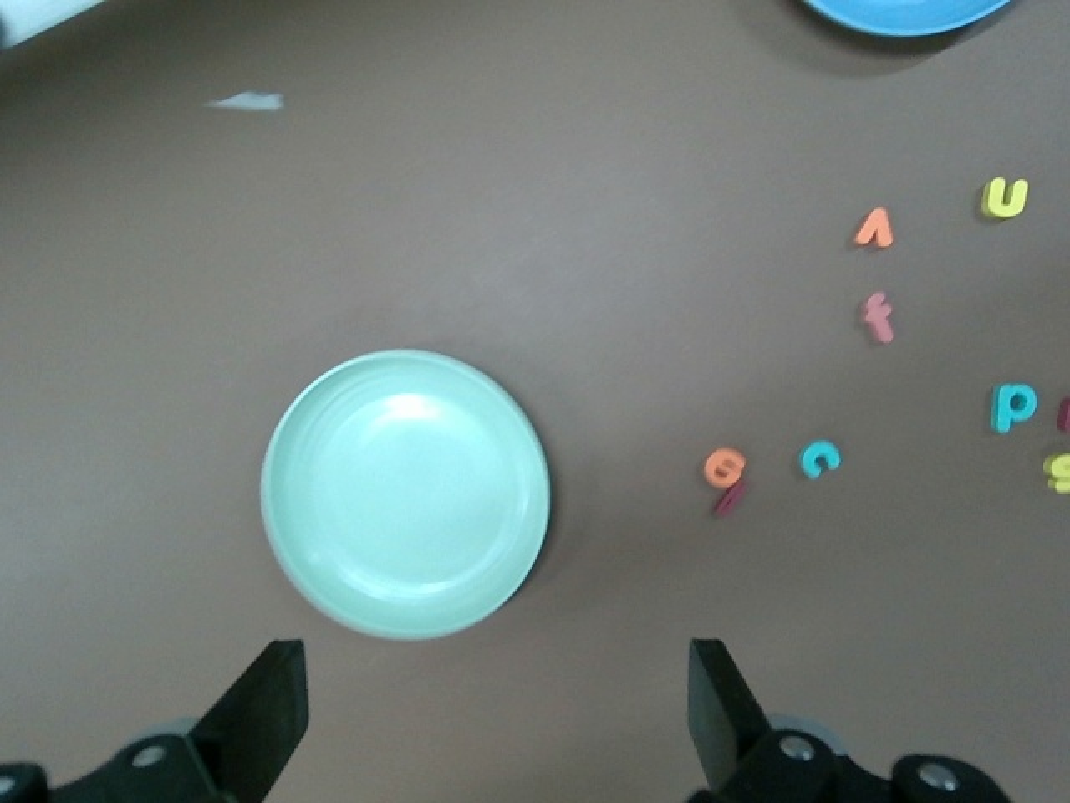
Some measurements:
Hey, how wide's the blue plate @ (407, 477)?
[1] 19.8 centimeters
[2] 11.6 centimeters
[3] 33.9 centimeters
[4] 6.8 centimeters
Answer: 1
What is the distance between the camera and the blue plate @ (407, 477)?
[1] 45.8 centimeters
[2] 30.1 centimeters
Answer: 1
